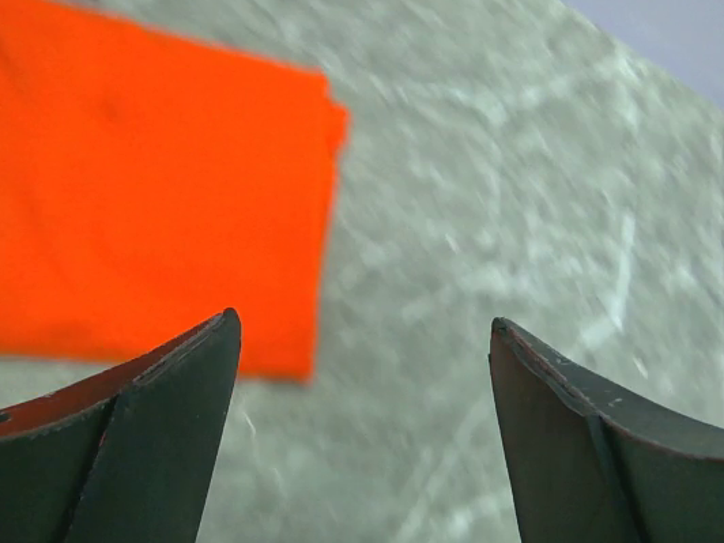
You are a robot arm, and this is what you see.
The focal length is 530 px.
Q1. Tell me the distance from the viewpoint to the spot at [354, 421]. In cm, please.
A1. In this image, the depth of the spot at [354, 421] is roughly 32.3 cm.

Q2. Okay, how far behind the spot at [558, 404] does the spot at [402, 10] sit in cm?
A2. How much farther the spot at [402, 10] is than the spot at [558, 404] from the camera: 32.3 cm.

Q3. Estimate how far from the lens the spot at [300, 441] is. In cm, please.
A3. The picture puts the spot at [300, 441] at a depth of 31.1 cm.

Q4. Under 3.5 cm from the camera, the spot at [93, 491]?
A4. Nope.

